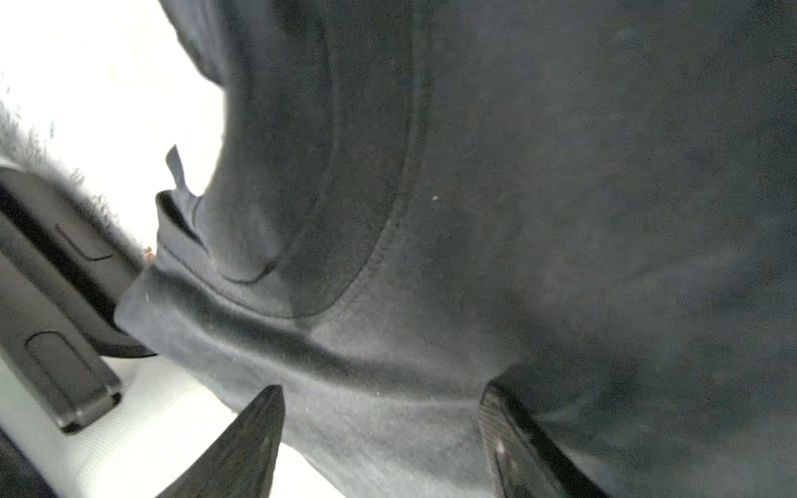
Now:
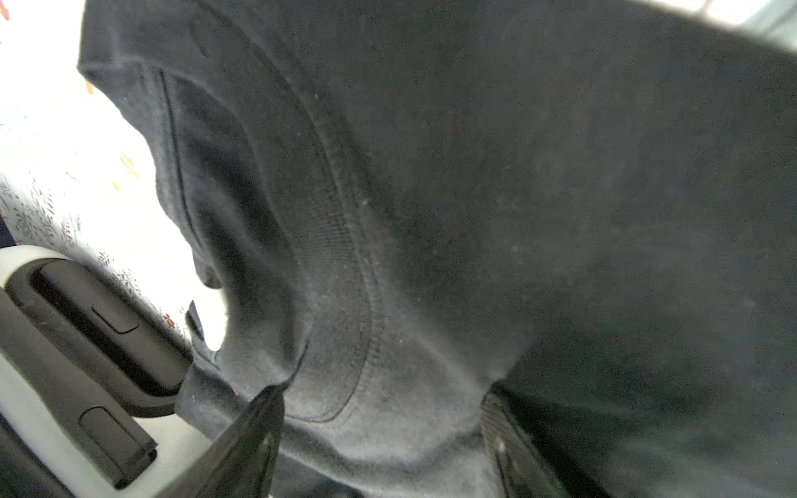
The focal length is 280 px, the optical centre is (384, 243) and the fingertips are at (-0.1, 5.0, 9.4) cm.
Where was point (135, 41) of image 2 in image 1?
out of view
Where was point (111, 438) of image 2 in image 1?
[66, 370]
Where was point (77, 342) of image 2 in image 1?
[32, 257]
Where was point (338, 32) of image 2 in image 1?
out of view
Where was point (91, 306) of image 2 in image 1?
[55, 224]
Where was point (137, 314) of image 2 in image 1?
[111, 245]
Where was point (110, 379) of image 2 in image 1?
[71, 306]
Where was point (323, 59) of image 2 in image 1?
out of view
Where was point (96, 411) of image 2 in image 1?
[49, 337]
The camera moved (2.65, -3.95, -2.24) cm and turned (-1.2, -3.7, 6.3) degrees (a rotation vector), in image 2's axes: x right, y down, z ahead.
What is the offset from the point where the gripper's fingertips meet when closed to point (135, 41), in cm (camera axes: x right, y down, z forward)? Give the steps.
Match in image 1: out of view, so can't triangulate
Depth by eye ≈ 9.3 cm
Right of the camera ≈ -8.3 cm
Down from the camera ≈ -6.3 cm
From the fingertips = (right, down, depth) - fingertips = (-8.3, -6.3, 9.3) - (-0.1, 5.0, 9.4) = (-8.2, -11.3, -0.1) cm
Between the fingers? no
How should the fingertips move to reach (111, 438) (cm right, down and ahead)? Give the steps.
Match in image 1: (66, 370)
Lens distortion: small, but non-square pixels can throw off triangulation
Depth by eye ≈ 16.6 cm
Right of the camera ≈ -16.2 cm
Down from the camera ≈ 10.9 cm
From the fingertips = (right, down, depth) - fingertips = (-16.2, 10.9, 16.6) - (-0.1, 5.0, 9.4) = (-16.1, 5.9, 7.2) cm
Between the fingers? no
